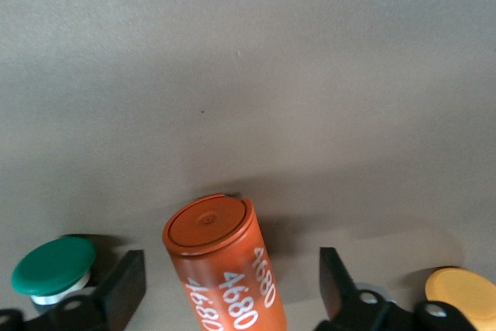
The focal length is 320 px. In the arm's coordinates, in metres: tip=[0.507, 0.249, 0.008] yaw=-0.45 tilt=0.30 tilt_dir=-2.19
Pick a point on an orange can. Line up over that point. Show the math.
Orange can: pixel (226, 273)
Where the gripper would land: (233, 257)
Error right in the image ≈ -0.001 m
Error up in the image ≈ 0.009 m (measured parallel to the ground, though from here the point appears below the landing spot)
Image right, in the arm's axes = (cos(yaw), sin(yaw)) = (cos(-0.45), sin(-0.45)) = (0.900, -0.435)
Image up, in the arm's axes = (-sin(yaw), cos(yaw)) = (0.435, 0.900)
Move = error right × image right + error up × image up = -0.001 × (0.900, -0.435) + 0.009 × (0.435, 0.900) = (0.003, 0.009) m
New position = tip + move = (0.507, 0.249) + (0.003, 0.009) = (0.510, 0.258) m
Distance to move = √(0.003² + 0.009²) = 0.009 m
Lined up before the move (within 0.02 m)? 0.009 < 0.02, so yes
